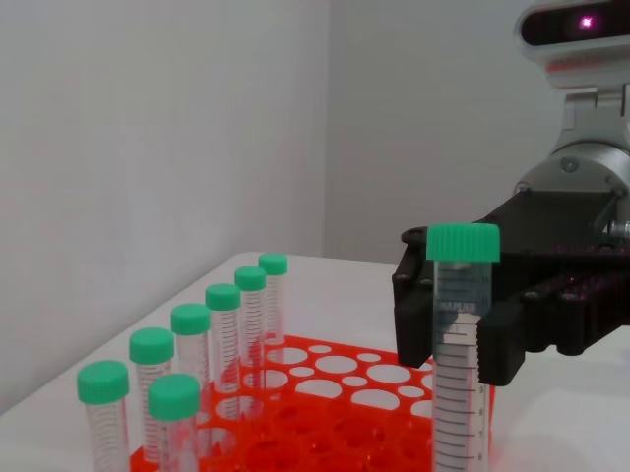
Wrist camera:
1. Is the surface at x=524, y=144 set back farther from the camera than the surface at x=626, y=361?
yes
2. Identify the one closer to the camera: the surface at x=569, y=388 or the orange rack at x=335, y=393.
the orange rack at x=335, y=393
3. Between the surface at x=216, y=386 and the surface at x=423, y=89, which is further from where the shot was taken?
the surface at x=423, y=89
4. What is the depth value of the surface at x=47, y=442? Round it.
41 cm
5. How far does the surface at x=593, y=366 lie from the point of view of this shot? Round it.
52 cm
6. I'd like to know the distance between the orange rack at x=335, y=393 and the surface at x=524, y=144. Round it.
81 cm
